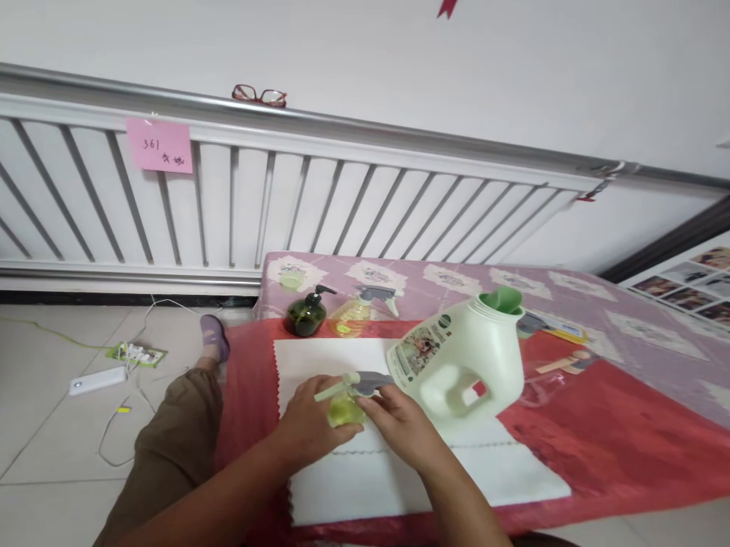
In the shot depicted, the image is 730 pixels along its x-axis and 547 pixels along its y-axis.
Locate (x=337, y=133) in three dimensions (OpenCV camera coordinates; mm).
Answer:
(-71, -478, 631)

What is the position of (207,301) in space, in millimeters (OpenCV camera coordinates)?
(-753, 188, 1007)

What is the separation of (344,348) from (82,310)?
124.8 centimetres

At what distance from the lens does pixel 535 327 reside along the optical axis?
0.552 m

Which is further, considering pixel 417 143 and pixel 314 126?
pixel 417 143

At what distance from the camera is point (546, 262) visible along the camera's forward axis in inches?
59.35

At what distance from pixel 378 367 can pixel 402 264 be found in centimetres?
60.1

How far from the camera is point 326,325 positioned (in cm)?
57.4

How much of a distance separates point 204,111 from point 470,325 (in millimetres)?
777

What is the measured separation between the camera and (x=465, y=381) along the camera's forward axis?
0.434 metres

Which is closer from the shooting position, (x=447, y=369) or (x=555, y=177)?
(x=447, y=369)

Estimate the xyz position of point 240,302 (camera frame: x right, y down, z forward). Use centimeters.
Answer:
(-139.6, 45.3, 246.6)

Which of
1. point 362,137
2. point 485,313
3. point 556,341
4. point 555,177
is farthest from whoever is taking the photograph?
point 555,177

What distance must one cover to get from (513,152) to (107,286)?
1.539 m

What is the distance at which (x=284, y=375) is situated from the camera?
1.323ft

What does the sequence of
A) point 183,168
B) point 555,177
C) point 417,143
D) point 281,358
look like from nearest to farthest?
1. point 281,358
2. point 183,168
3. point 417,143
4. point 555,177

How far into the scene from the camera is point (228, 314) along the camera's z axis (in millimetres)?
1035

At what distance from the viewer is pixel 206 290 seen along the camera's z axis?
3.058 feet

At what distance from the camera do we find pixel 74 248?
0.549 meters

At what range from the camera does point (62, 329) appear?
25.65 inches

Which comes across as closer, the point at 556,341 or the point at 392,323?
the point at 392,323

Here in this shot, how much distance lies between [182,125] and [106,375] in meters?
1.046

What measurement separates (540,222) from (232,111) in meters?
1.248
